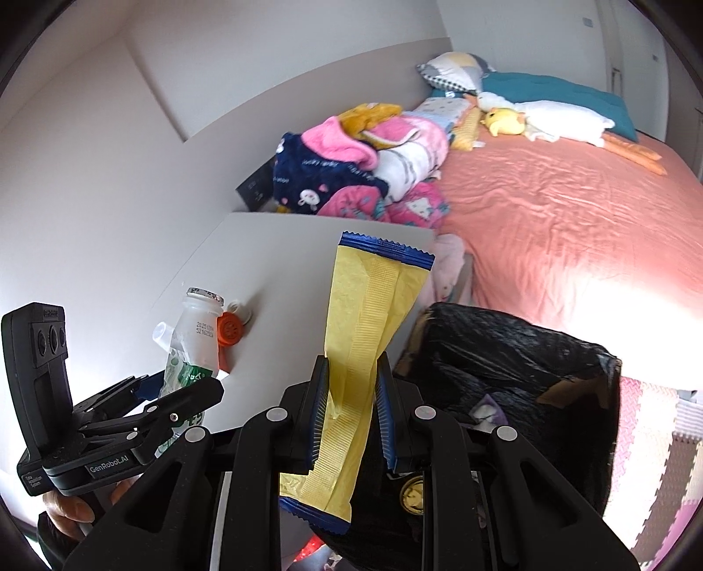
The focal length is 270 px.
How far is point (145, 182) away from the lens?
0.391 meters

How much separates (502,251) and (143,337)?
88.5 centimetres

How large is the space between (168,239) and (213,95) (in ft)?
1.166

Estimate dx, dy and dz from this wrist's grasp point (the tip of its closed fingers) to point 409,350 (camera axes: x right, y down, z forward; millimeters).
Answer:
(77, 38, 231)

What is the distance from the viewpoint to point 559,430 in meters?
0.337

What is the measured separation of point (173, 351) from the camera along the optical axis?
0.508ft

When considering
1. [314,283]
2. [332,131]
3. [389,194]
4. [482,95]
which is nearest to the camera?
[314,283]

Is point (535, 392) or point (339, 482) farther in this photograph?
point (535, 392)

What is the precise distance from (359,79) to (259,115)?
0.529m

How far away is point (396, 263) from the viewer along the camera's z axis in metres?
0.121

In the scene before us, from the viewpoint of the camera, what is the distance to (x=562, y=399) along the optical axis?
1.126 ft

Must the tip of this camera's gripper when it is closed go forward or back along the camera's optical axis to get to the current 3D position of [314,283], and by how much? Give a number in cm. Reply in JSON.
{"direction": "forward", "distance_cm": 22.1}

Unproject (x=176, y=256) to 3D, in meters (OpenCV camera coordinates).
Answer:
(-0.391, -0.088, 0.504)

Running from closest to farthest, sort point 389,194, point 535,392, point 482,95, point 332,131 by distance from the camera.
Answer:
point 535,392 → point 332,131 → point 389,194 → point 482,95

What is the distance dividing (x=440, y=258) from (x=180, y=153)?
2.153ft

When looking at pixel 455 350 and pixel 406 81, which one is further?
pixel 406 81

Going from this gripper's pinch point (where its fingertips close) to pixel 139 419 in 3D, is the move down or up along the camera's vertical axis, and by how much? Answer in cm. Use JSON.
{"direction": "down", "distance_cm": 2.7}

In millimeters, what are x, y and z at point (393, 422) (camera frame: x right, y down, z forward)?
(12, 39, 75)

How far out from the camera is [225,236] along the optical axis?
1.728ft

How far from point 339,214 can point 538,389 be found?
0.492 meters

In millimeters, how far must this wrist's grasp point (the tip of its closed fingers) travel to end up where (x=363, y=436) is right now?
34

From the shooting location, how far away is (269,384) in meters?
0.281

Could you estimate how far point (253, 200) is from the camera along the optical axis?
2.074ft

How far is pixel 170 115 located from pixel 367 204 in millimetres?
484

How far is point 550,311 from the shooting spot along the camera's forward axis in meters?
0.632

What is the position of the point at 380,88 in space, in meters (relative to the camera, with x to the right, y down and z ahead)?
(0.124, -0.917, 0.926)
